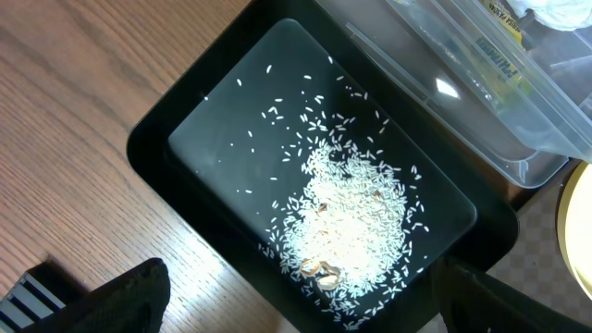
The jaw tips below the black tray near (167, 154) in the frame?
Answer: yes
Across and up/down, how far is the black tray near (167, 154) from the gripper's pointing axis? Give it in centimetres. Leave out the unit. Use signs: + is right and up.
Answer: [-11.8, -3.6]
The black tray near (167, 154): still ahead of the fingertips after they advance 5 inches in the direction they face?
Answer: yes
